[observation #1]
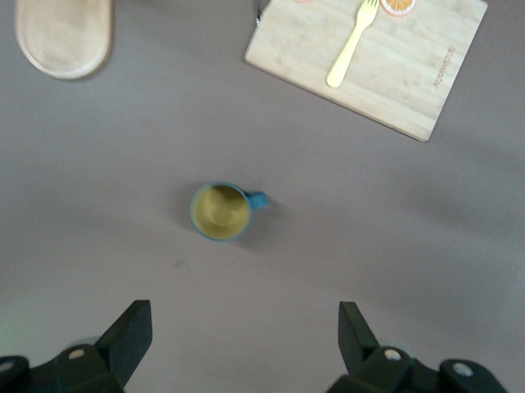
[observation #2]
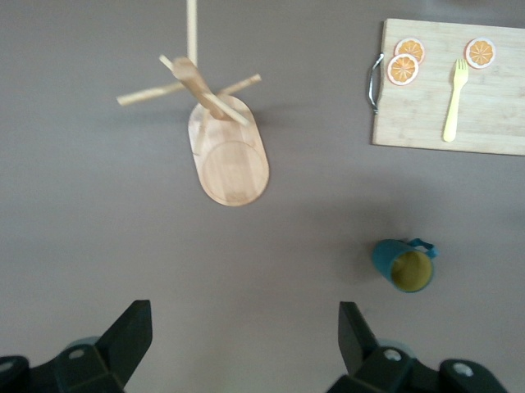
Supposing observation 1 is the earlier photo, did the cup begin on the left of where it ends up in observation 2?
yes

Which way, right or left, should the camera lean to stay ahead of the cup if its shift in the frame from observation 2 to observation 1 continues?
left

